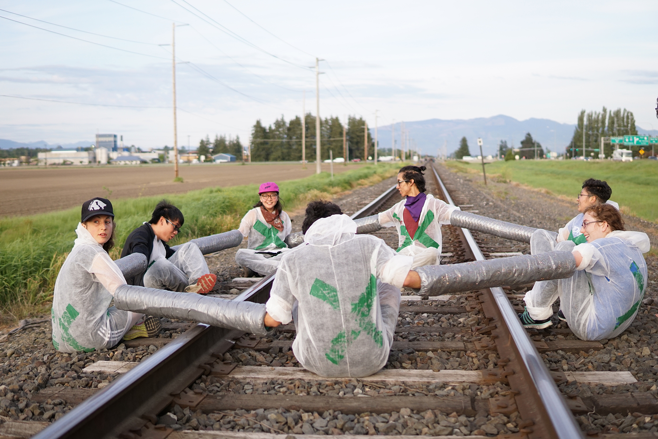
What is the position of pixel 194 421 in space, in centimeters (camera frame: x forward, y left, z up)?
(290, 73, -110)

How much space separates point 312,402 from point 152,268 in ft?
9.30

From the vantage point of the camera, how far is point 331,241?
3049mm

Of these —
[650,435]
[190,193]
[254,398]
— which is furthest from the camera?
[190,193]

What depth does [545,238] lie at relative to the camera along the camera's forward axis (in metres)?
4.38

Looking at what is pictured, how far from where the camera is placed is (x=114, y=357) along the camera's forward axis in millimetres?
3934

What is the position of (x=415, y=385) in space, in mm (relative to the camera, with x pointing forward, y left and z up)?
(3279, -531, -1022)

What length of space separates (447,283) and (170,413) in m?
1.79

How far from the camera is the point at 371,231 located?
615 centimetres

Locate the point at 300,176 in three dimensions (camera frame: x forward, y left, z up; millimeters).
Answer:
(45938, 2452, 3685)

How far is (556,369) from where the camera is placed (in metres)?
3.46

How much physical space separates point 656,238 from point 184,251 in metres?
8.93

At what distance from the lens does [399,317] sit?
4.77 meters

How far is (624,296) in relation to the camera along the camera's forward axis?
3736mm

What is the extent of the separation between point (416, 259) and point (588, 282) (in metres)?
1.86

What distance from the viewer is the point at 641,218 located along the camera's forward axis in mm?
14703

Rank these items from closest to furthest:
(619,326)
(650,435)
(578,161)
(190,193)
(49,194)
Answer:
(650,435) < (619,326) < (190,193) < (49,194) < (578,161)

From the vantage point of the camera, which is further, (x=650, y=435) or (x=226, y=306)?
(x=226, y=306)

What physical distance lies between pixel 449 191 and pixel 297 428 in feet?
63.0

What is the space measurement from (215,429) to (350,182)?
82.6ft

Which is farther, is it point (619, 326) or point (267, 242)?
point (267, 242)

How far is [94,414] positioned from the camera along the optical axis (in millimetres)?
2607

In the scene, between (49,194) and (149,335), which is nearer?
(149,335)
